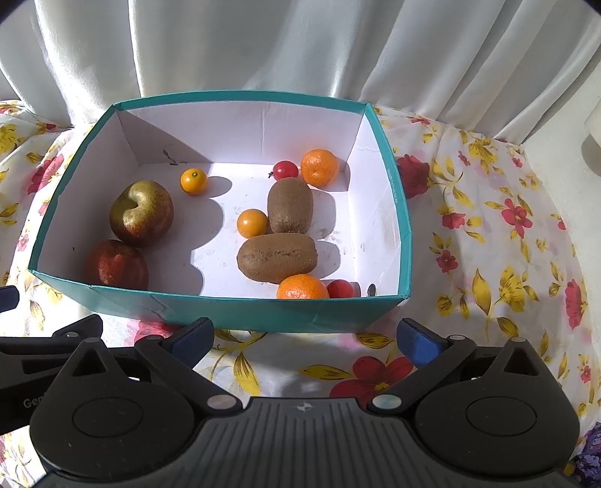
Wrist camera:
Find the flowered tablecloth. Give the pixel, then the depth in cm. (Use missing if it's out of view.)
507,244, 33 cm
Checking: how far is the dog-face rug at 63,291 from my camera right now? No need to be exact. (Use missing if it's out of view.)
missing
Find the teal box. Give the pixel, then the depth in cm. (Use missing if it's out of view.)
262,310, 17 cm
